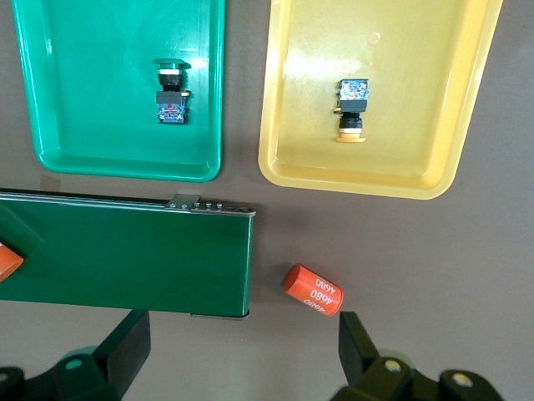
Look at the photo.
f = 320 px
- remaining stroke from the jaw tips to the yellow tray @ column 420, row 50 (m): 0.271
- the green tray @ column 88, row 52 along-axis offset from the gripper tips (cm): 28.4
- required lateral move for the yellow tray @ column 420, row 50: right
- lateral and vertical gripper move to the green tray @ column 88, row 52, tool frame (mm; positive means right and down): -223, -224
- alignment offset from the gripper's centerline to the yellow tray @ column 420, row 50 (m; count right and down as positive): 0.206, -0.223
